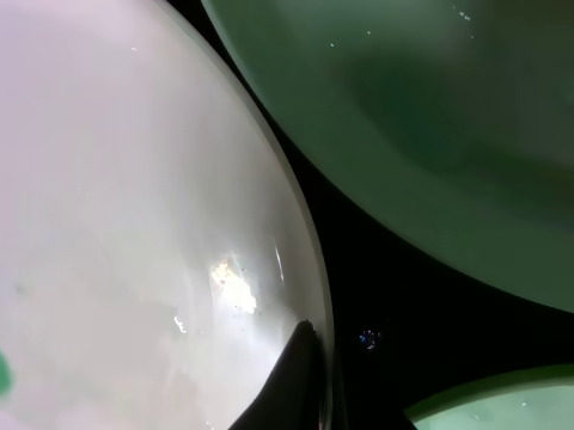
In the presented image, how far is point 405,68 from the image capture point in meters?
0.077

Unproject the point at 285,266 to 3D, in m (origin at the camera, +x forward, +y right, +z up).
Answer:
(0.093, 0.000, -0.012)

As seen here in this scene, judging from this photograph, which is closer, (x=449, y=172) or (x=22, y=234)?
(x=449, y=172)

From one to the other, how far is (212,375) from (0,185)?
0.076 m

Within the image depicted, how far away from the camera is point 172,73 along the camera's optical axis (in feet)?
0.289

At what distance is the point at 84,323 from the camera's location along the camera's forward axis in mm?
115

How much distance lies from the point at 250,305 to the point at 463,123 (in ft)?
0.217

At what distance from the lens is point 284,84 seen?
7.9 centimetres

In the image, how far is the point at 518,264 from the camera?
76 mm

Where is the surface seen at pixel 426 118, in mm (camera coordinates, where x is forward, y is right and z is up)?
(79, 29, 20)

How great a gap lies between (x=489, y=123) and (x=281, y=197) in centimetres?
4.7

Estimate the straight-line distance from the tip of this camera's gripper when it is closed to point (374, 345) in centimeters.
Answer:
1.5

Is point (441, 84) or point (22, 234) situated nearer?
point (441, 84)

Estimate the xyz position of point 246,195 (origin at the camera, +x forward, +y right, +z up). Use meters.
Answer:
(0.091, -0.009, 0.005)

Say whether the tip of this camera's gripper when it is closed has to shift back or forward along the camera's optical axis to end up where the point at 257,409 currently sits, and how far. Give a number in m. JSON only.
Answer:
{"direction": "back", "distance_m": 0.036}

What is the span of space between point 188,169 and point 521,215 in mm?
75

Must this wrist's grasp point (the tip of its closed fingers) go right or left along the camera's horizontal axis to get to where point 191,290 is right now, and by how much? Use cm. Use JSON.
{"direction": "left", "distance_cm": 3.3}

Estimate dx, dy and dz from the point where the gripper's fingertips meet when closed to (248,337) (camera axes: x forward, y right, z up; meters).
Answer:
(0.009, -0.018, 0.002)

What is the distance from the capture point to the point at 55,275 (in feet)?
0.369

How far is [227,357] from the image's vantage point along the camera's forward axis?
4.20 inches

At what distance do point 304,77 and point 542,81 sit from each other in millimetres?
48

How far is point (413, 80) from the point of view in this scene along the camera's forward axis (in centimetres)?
7.7

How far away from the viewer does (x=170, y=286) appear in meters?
0.106

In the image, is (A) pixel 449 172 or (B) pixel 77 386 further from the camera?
(B) pixel 77 386

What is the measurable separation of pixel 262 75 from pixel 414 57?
0.101ft
